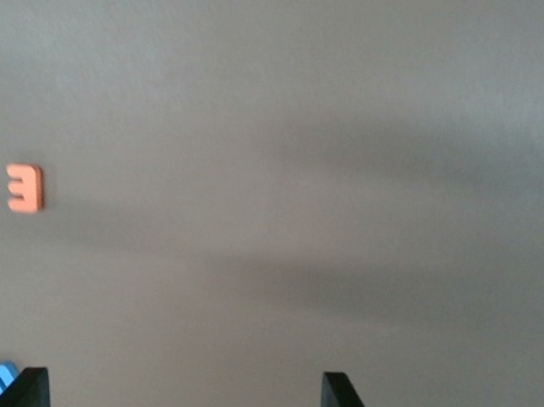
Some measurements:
Check whether the width of the orange letter is under 2 inches. Return a boolean.
=> true
camera to the orange letter distance pls
Give it in inches. Answer in a sentence.
=> The scene depth at the orange letter is 12.3 inches.
